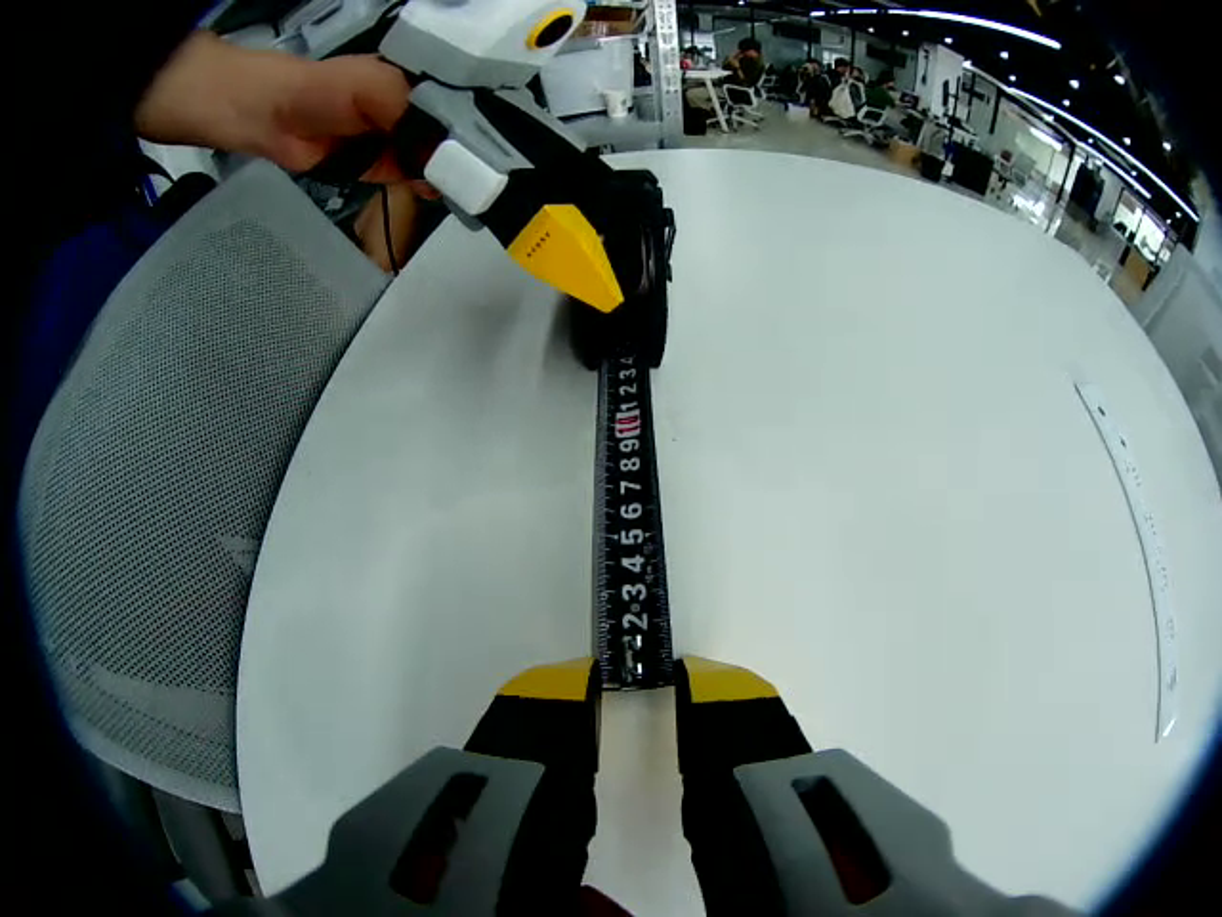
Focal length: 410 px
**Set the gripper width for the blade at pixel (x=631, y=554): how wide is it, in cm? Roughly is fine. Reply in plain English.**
The span of the blade at pixel (x=631, y=554) from edge to edge is 2 cm.

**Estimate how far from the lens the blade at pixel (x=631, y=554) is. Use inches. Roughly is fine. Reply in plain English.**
The blade at pixel (x=631, y=554) is at a depth of 5 in.

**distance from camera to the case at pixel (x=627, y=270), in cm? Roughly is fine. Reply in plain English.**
The case at pixel (x=627, y=270) sits 15 cm from the camera.

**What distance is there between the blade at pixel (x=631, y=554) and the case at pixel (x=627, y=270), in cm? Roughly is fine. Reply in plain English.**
The actual distance between the blade at pixel (x=631, y=554) and the case at pixel (x=627, y=270) is close to 11 cm.

